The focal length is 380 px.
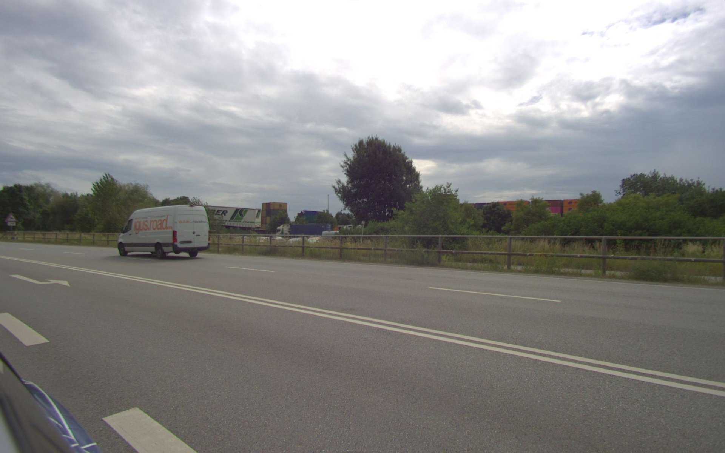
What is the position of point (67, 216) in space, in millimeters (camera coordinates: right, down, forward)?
(-54195, -1530, 70530)

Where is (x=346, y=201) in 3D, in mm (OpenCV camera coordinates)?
(-1293, -2801, 46072)

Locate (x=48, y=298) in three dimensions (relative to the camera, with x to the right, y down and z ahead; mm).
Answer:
(-6961, 1593, 8493)

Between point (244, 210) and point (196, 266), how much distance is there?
5102cm

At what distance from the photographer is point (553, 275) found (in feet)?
36.6

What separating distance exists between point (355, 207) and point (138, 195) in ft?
165

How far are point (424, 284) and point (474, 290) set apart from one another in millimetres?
1552

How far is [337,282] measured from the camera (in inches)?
408

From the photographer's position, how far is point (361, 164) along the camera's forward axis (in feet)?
146

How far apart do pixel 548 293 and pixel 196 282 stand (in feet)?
30.1

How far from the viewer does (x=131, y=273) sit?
13300 mm

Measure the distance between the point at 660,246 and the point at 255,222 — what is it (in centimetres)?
5793

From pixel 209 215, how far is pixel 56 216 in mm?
75869

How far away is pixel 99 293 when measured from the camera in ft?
29.1

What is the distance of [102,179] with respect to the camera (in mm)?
53159

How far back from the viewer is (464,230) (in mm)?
19846

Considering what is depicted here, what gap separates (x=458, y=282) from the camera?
1015 cm

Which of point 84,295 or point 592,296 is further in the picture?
point 84,295

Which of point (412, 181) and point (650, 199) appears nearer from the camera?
point (650, 199)

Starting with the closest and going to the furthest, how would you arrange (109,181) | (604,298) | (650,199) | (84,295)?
1. (604,298)
2. (84,295)
3. (650,199)
4. (109,181)

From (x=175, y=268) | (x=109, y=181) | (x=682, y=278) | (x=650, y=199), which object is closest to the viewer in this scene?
(x=682, y=278)

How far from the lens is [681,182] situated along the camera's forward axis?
40.6 m

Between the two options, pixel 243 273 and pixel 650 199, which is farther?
pixel 650 199
